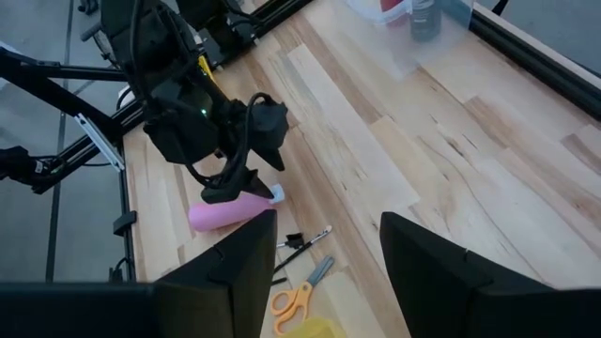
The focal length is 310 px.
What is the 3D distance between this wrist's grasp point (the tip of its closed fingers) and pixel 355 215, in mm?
347

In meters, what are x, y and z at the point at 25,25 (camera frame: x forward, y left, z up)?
(3.423, 3.111, 1.639)

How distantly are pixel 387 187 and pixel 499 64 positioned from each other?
0.832 ft

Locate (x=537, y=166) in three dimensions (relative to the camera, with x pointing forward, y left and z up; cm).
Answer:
(38.0, -29.7, 0.6)

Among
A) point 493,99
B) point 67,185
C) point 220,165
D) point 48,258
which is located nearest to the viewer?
point 493,99

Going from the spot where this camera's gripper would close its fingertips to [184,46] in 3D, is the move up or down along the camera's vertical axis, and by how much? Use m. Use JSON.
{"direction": "up", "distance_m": 0.149}

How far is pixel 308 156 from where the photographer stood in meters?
0.521

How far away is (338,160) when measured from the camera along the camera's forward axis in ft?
1.628

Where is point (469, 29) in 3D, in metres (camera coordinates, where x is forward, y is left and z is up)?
(0.500, -0.277, 0.234)

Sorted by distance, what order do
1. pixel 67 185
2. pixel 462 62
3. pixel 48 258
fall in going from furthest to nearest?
pixel 67 185 > pixel 48 258 > pixel 462 62

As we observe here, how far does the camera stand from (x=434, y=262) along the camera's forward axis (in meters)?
0.071

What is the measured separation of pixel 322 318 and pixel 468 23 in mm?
499

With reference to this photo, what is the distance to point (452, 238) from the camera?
0.385 meters

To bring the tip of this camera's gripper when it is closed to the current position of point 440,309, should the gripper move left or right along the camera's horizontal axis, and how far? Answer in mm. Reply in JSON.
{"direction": "right", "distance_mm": 21}

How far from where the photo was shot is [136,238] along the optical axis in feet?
1.952

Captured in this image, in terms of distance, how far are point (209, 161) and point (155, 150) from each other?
0.566ft

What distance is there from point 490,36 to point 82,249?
7.370 ft

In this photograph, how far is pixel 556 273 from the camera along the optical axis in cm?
33.0

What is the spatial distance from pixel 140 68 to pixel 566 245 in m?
0.499

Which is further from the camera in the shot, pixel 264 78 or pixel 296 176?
pixel 264 78

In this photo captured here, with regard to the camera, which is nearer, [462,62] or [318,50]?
[462,62]

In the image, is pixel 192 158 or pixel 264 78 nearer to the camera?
pixel 192 158

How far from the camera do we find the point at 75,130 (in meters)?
2.424

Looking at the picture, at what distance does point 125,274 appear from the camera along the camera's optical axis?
1.835 ft

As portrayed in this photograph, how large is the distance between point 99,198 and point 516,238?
227.8cm

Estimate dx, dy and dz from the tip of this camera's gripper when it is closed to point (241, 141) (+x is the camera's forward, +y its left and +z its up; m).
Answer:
(0.278, 0.086, 0.056)

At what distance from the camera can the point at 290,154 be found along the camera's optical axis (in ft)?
1.766
